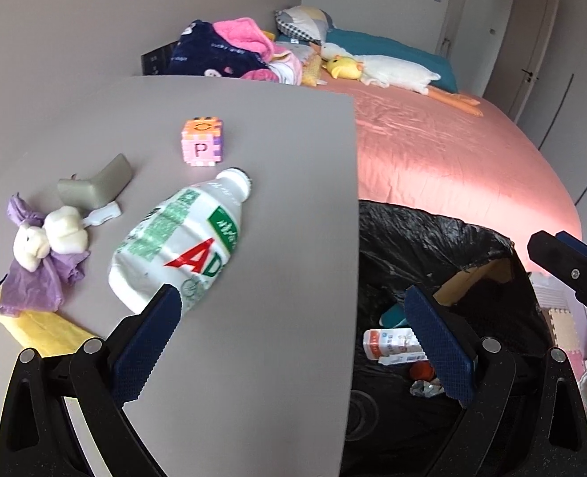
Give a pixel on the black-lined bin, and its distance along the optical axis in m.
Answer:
(427, 236), 0.397 m

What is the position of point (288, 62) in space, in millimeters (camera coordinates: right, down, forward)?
(-18, -634, 849)

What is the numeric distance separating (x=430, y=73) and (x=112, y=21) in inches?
65.49

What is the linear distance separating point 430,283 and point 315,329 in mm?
389

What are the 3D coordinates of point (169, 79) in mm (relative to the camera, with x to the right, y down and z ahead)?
(-248, -308, 434)

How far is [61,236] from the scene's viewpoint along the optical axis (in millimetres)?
163

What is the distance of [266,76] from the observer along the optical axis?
530mm

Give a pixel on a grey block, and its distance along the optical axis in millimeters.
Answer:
[96,185], 194 millimeters

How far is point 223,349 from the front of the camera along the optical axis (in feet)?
0.52

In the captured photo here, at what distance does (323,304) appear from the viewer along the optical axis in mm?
189

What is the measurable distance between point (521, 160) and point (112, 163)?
5.418ft

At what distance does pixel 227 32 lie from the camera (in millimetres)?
520

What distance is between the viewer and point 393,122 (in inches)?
40.73

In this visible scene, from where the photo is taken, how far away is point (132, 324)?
3.00 inches

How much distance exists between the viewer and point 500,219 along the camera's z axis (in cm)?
88.3

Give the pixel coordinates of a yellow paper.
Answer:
(45, 334)

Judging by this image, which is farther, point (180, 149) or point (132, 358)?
point (180, 149)

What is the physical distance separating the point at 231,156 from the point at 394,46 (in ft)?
6.18

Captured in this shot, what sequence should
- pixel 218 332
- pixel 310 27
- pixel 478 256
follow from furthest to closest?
pixel 310 27 > pixel 478 256 > pixel 218 332

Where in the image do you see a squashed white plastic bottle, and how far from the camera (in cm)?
(180, 245), 16.3 cm

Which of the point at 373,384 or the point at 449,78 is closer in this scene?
the point at 373,384
